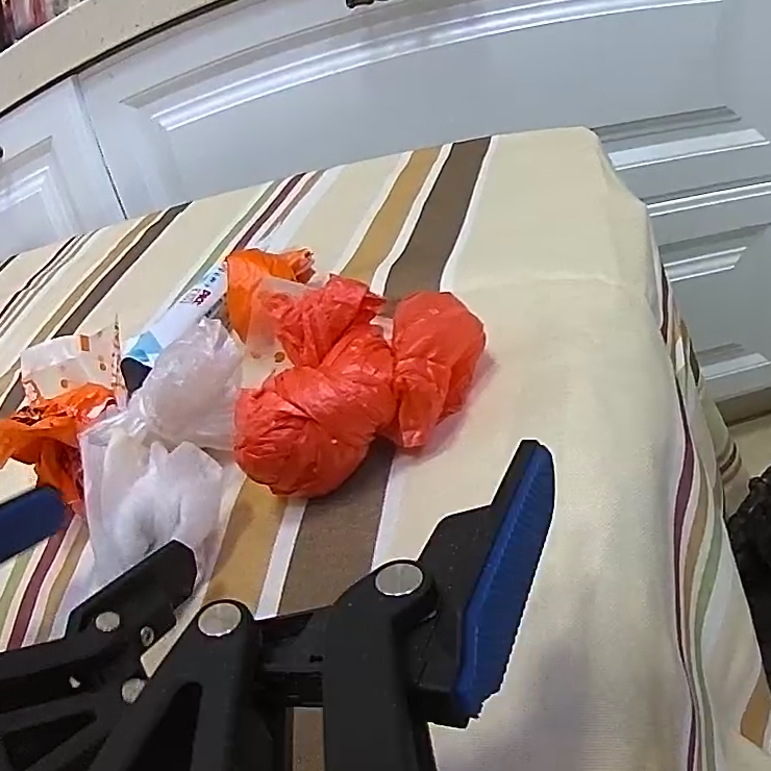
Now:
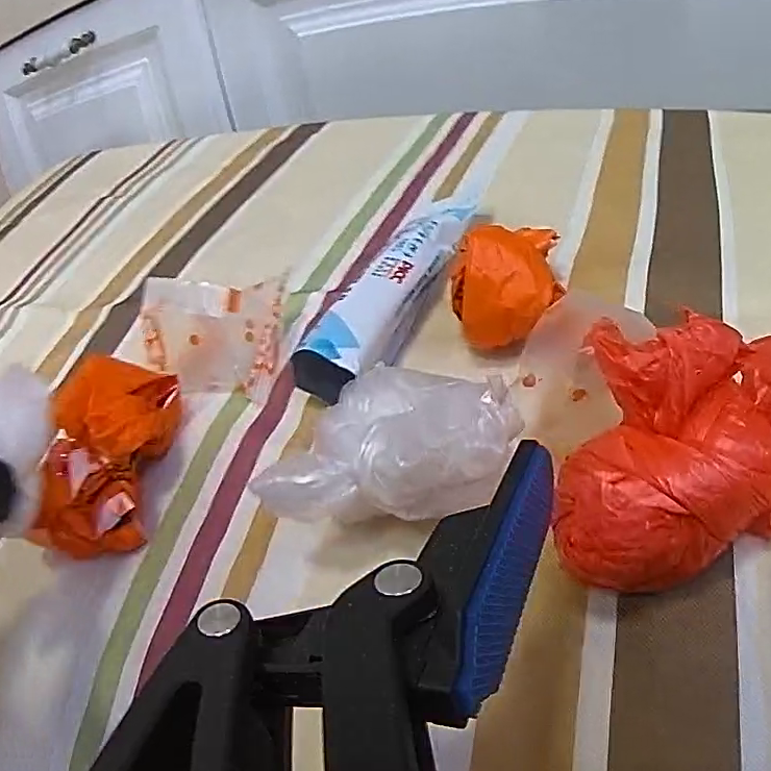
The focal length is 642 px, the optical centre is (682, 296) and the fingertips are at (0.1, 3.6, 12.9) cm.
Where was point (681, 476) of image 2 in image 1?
[305, 390]
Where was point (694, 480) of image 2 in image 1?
[313, 393]
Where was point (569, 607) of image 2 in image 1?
[271, 516]
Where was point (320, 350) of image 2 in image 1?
[135, 357]
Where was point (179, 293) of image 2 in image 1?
[46, 350]
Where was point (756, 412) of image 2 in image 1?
[378, 344]
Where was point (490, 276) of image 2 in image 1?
[242, 285]
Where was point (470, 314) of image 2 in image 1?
[234, 317]
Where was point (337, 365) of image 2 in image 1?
[143, 365]
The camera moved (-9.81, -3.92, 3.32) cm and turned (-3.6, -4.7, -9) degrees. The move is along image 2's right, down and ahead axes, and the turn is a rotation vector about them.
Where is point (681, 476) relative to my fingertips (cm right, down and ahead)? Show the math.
In image 1: (305, 390)
Lens distortion: too large to triangulate
Estimated depth ≈ 13.8 cm
Right of the camera = (x - centre x) * depth / focal length = (681 - 682) * 13.8 / 642 = 0.0 cm
Down from the camera = (y - centre y) * depth / focal length = (476 - 296) * 13.8 / 642 = 3.9 cm
Offset = (right, down, depth) - fingertips = (0.0, 3.9, 13.8) - (0.1, 3.6, 12.9) = (-0.1, 0.3, 0.9) cm
Would closing now pinch that exact spot? maybe
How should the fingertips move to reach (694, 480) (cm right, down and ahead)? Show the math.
In image 1: (313, 393)
Lens distortion: too large to triangulate
Estimated depth ≈ 13.8 cm
Right of the camera ≈ 0.3 cm
Down from the camera ≈ 4.1 cm
Offset = (right, down, depth) - fingertips = (0.3, 4.1, 13.8) - (0.1, 3.6, 12.9) = (0.2, 0.5, 0.9) cm
Would closing now pinch that exact spot? maybe
